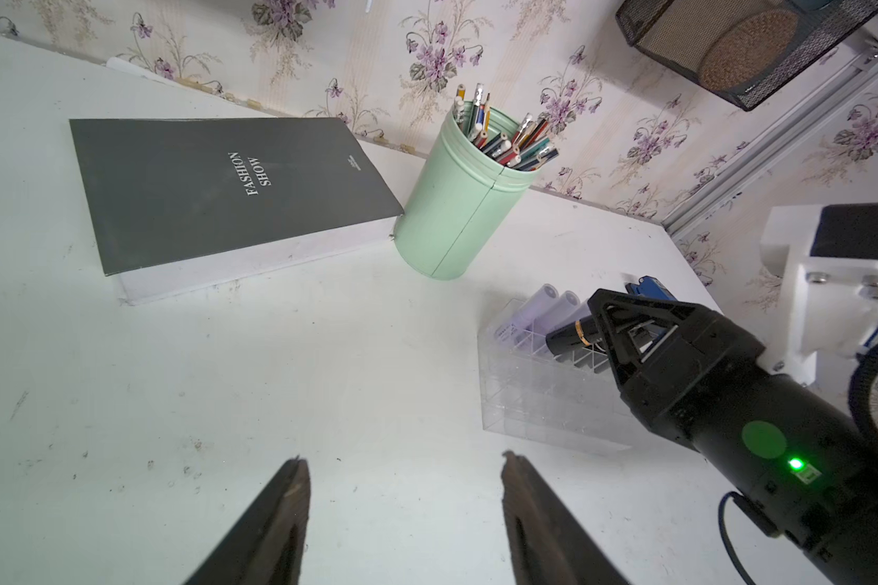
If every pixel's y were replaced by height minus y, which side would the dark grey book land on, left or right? left
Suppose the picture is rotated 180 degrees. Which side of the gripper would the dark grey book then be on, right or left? right
